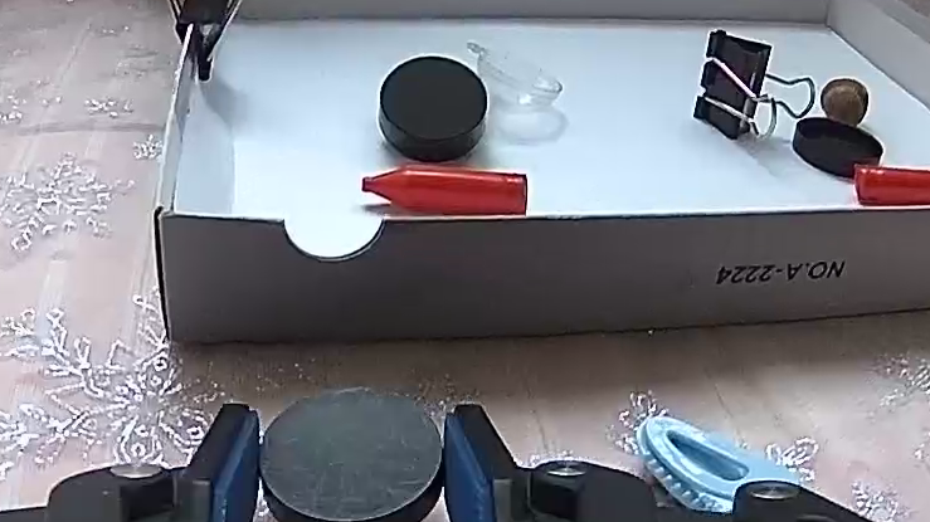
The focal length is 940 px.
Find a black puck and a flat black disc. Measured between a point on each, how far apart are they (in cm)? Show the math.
Black puck: at (434, 106), depth ≈ 28.9 cm
Flat black disc: at (352, 464), depth ≈ 14.7 cm
Difference in the image plane ≈ 7.6 cm
Depth difference = 28.9 − 14.7 = 14.2 cm
Total distance = √(difference in the image plane² + depth difference²) = √(7.6² + 14.2²) = 16.1 cm
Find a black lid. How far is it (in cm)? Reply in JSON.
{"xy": [837, 147], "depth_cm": 30.1}
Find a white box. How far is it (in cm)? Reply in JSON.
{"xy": [655, 279], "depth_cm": 21.3}
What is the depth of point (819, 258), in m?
0.214
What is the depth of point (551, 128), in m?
0.314
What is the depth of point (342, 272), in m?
0.205
